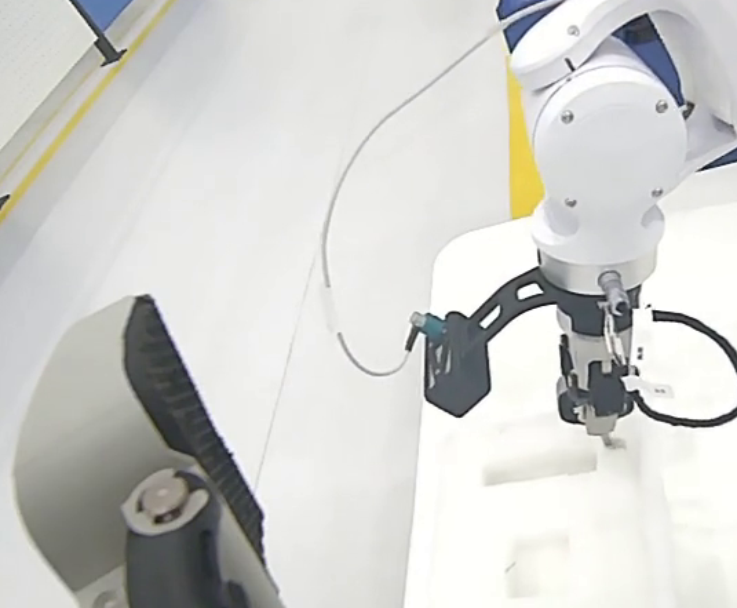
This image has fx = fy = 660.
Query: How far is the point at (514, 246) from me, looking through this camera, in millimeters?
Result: 776 millimeters
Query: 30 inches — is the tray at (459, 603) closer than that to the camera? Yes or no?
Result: yes
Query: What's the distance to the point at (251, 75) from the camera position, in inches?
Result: 128.7 inches
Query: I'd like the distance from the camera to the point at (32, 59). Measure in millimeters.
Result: 3849 millimeters
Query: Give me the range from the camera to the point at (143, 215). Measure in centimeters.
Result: 273.8 centimeters
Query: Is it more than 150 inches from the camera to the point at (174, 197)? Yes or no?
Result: no
